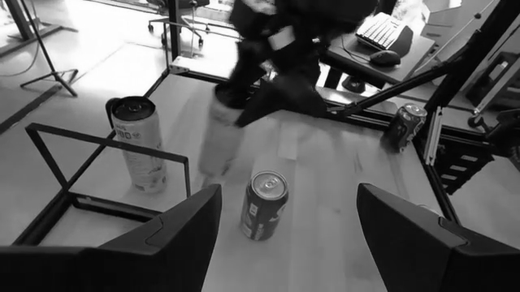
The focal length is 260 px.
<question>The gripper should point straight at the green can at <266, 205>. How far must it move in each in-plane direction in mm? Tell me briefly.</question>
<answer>Shift it 6 mm left and 149 mm down.</answer>
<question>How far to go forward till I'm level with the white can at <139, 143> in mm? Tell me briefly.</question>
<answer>Roughly 227 mm.</answer>
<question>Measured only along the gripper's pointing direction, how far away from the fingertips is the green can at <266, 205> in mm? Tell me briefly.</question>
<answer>That'd be 228 mm.</answer>
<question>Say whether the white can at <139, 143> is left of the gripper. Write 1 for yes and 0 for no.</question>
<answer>1</answer>
